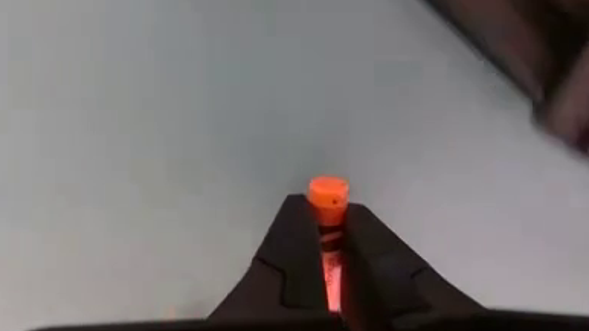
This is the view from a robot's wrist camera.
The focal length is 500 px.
**Question:** At what distance from the camera does point column 8, row 250 appear? Round it.
**Answer:** 0.11 m

**Question:** What is the true 3D distance from point column 281, row 32 to point column 38, row 5? Round it.
**Answer:** 0.05 m

**Question:** Determine the distance from point column 8, row 250 to point column 414, row 96. Round it.
**Answer:** 0.10 m

**Question:** Would you say point column 38, row 5 or point column 414, row 96 is farther from the camera?
**Answer:** Point column 414, row 96

**Question:** How far do you reckon point column 238, row 69 is from point column 19, row 322? Round it.
**Answer:** 0.08 m

**Question:** Is point column 281, row 32 at less than 0.05 m from the camera? Yes or no?
**Answer:** No

